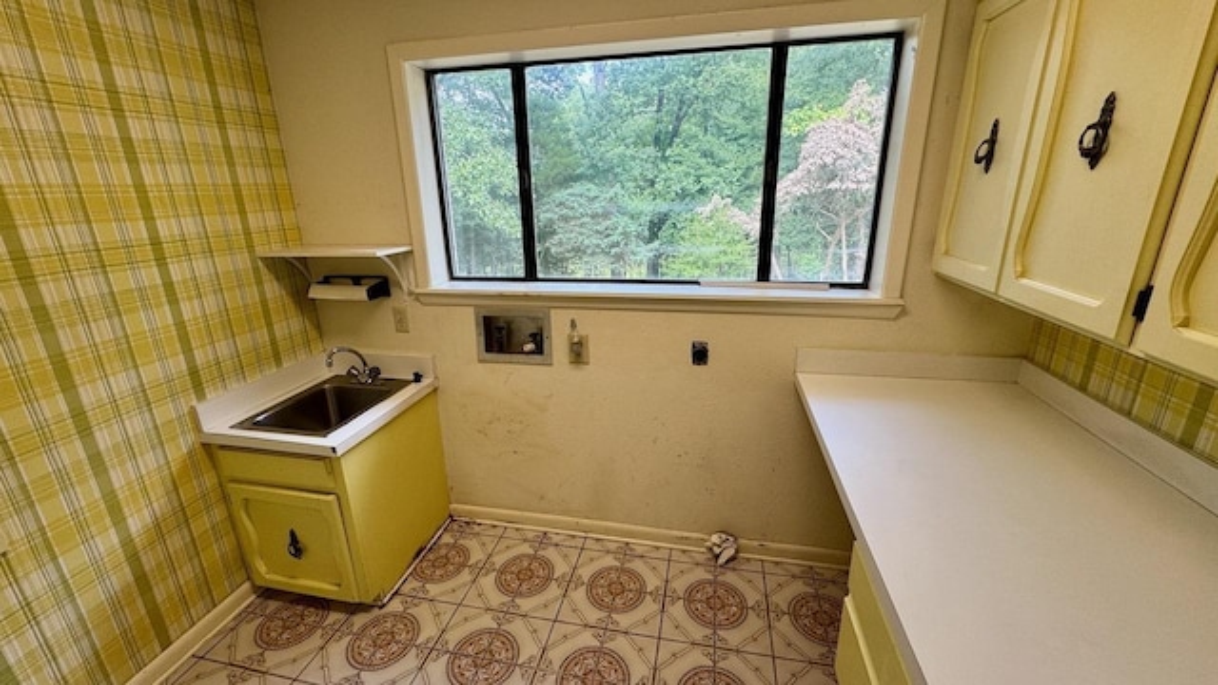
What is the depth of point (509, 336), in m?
1.977
